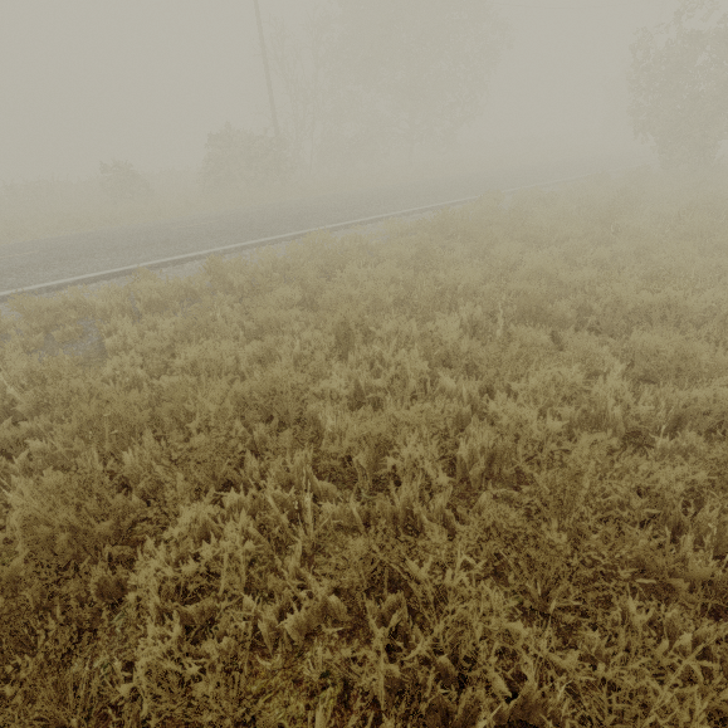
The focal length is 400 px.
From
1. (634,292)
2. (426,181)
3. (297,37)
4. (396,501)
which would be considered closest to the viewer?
(396,501)

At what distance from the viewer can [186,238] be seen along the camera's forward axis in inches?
434

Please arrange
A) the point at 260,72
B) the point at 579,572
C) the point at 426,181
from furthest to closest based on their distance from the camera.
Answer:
1. the point at 260,72
2. the point at 426,181
3. the point at 579,572

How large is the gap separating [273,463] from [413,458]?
3.37ft

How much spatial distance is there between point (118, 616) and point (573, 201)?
14.1m

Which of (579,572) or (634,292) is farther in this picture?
(634,292)

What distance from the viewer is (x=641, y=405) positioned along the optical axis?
3431 mm

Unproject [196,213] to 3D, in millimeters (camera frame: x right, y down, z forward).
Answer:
(-7449, -6700, 17600)

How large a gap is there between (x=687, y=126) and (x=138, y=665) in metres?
22.1

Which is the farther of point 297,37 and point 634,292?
point 297,37

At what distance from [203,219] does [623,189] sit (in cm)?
1324

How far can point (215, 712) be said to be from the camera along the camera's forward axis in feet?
6.06

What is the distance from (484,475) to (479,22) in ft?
98.9

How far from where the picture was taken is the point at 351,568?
2340 mm

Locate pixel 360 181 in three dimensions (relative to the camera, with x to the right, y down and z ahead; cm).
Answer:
(-25, -1072, 2365)

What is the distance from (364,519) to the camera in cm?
296

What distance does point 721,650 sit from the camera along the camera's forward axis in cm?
200

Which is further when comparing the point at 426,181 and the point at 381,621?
the point at 426,181

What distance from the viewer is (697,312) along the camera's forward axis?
17.0 ft

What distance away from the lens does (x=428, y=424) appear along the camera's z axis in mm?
3563
